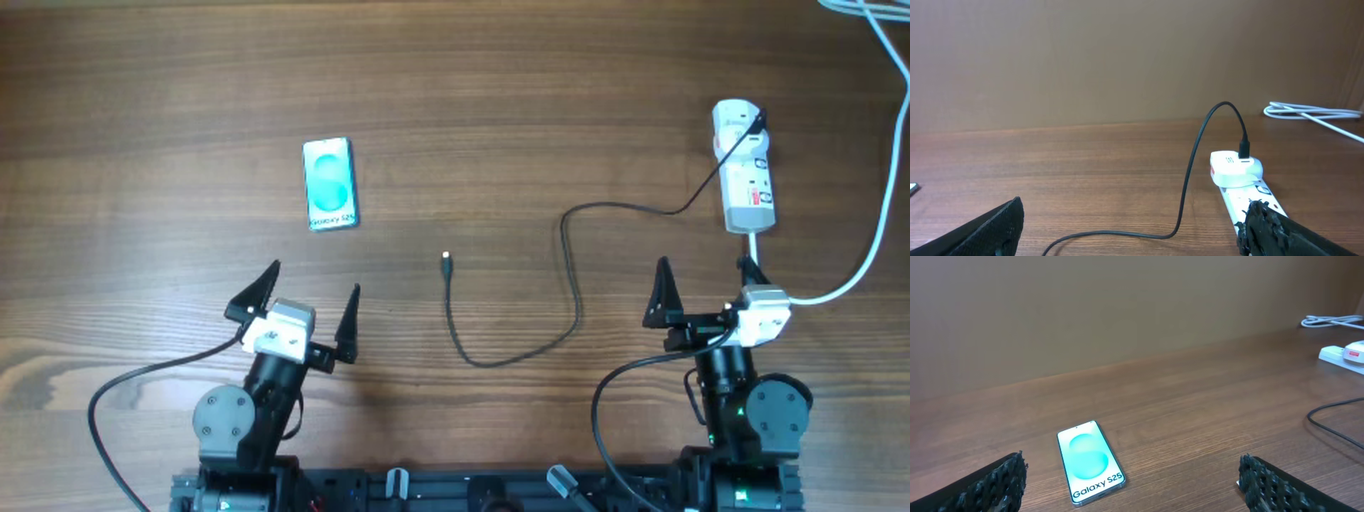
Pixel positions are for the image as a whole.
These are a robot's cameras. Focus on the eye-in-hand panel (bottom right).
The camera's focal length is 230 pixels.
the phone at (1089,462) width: 6.8 cm
